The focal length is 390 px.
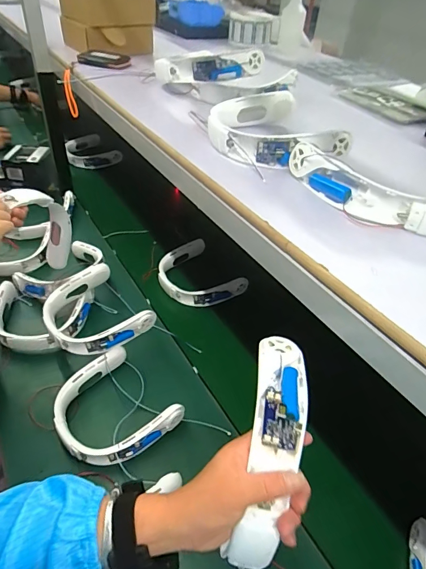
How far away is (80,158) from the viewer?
1.593 m

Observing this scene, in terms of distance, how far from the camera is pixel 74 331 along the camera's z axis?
93.4 cm

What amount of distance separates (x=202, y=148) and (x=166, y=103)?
0.132 metres

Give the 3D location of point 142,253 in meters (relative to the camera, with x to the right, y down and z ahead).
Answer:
(-0.233, -0.102, 1.284)

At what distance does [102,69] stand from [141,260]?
0.551 metres

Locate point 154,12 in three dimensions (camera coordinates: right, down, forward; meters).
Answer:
(-0.156, -0.727, 1.040)

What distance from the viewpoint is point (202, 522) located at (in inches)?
13.06

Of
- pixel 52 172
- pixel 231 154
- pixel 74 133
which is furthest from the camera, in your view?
pixel 74 133

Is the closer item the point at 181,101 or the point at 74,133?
the point at 181,101

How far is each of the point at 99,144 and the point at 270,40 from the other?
825mm

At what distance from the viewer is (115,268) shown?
1.146 m

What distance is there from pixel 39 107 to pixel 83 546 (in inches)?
79.66

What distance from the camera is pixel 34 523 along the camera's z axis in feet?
1.143

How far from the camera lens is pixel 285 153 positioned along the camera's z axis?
585 mm

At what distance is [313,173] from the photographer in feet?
1.797

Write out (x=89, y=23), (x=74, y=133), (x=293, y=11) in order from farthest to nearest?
(x=74, y=133) > (x=293, y=11) > (x=89, y=23)

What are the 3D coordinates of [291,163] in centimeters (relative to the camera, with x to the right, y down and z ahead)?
(11.6, -17.9, 57.7)

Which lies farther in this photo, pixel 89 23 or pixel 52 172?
pixel 52 172

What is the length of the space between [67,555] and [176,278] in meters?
0.867

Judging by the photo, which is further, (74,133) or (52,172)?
(74,133)

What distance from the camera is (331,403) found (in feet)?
3.443

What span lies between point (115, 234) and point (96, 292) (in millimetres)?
324

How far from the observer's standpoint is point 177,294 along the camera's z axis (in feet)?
3.474
